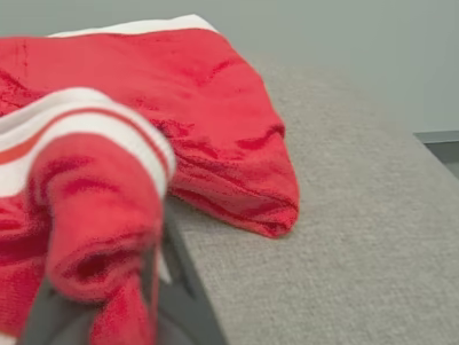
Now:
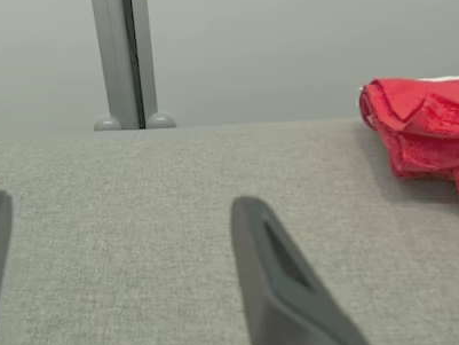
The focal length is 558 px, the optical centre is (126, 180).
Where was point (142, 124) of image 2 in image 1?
out of view
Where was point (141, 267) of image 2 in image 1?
out of view
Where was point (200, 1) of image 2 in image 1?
out of view
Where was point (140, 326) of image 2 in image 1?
out of view
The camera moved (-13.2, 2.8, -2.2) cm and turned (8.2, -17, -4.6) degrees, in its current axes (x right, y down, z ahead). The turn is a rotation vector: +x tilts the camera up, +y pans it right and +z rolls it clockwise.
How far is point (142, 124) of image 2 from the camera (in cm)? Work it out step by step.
In image 1: out of view, so can't triangulate
Estimated depth: about 74.5 cm
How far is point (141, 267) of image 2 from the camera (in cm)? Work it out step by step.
In image 1: out of view, so can't triangulate
Estimated depth: about 27.2 cm
